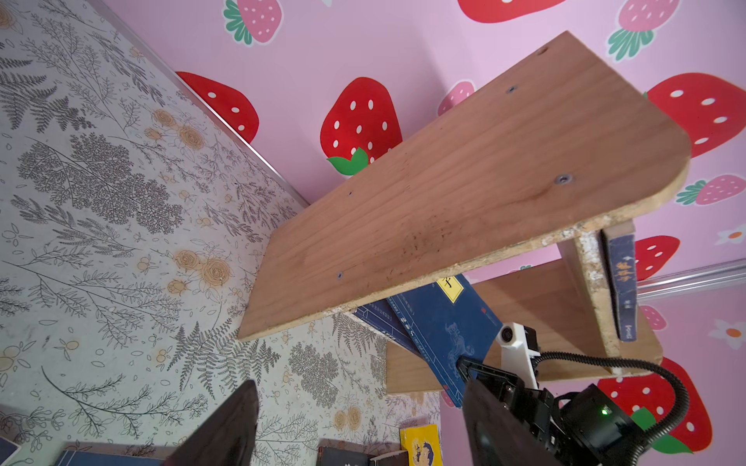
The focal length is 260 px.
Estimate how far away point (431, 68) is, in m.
0.423
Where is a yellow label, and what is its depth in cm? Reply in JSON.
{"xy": [457, 288], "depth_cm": 35.4}
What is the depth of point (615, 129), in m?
0.177
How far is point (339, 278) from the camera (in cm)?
30.7
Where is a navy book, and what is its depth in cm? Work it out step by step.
Location: (452, 326)
Edge pixels: (421, 354), (489, 309)
Apparent size = √((489 − 421)² + (354 − 309)²) = 82 px
Actual size ≈ 11.2 cm
Distance from the camera = focal length × actual size / apparent size = 260 × 11.2 / 82 = 35.5 cm
